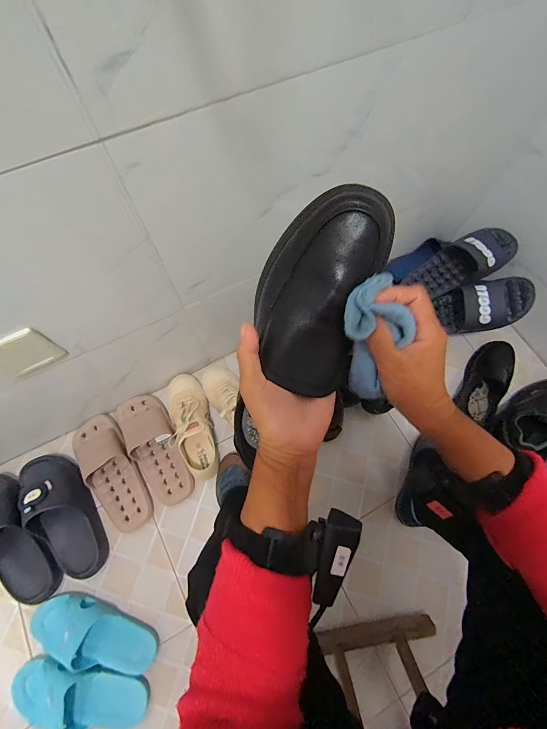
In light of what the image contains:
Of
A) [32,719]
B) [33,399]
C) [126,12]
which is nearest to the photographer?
[126,12]

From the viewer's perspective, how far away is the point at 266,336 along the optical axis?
281 millimetres

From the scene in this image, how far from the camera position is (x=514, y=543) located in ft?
0.93

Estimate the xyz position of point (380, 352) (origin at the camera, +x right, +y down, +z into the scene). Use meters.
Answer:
(0.091, -0.010, 0.271)

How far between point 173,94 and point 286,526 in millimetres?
387

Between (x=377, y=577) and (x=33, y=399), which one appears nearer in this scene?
(x=377, y=577)

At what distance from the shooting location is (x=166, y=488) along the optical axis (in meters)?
0.74

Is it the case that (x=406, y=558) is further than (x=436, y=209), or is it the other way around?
(x=436, y=209)

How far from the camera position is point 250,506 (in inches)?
10.61

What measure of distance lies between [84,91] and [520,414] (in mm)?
916

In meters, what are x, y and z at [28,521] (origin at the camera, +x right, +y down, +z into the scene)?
(-0.494, 0.316, 0.644)

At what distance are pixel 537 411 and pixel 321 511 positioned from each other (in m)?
0.54

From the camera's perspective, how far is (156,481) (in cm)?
74.1

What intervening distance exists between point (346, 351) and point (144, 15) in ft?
0.98

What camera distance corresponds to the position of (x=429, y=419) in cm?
27.5

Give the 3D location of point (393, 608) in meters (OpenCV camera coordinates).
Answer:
(0.257, 0.523, 0.686)

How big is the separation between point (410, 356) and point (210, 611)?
26.2 cm

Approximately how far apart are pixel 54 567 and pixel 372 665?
70.1 centimetres

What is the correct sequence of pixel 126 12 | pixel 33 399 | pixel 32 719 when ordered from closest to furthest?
pixel 126 12 → pixel 32 719 → pixel 33 399

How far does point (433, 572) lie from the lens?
2.223 feet

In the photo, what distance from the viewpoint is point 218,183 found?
16.47 inches

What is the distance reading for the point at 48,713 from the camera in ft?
1.95

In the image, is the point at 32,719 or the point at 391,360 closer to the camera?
the point at 391,360
